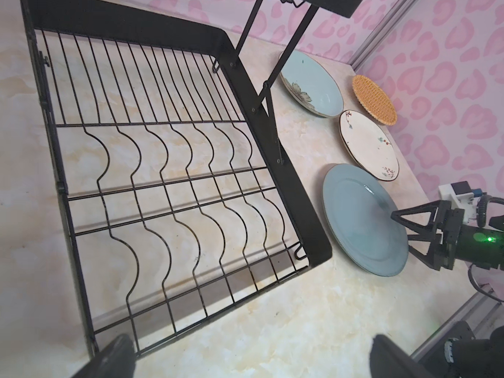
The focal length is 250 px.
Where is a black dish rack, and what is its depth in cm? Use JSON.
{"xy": [159, 125], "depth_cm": 36.6}
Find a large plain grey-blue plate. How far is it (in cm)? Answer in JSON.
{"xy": [358, 204], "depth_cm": 52.1}
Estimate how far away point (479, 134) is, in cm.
63.2
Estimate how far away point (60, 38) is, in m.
0.352
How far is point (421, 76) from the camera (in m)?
0.718
